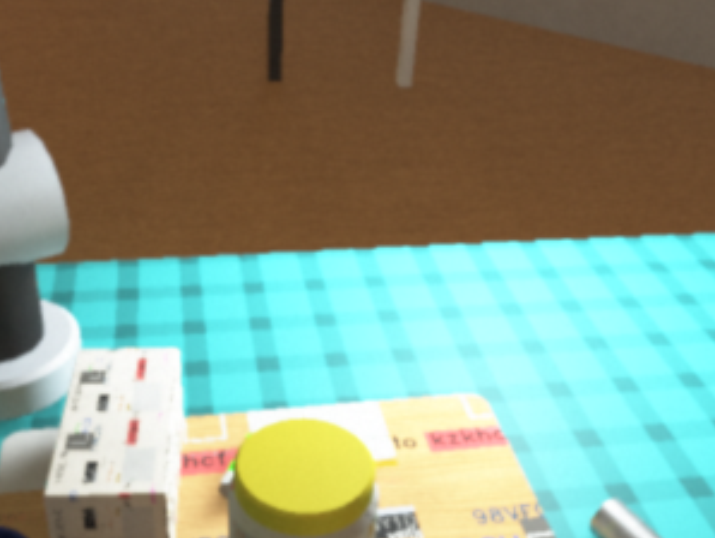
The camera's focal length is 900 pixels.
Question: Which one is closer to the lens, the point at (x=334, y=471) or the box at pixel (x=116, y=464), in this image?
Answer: The point at (x=334, y=471).

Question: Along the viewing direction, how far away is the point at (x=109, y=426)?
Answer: Around 523 mm.

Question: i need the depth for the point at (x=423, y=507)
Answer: Around 577 mm.

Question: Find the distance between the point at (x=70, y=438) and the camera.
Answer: Around 512 mm.

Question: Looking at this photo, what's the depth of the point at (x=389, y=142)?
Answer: Around 2816 mm.

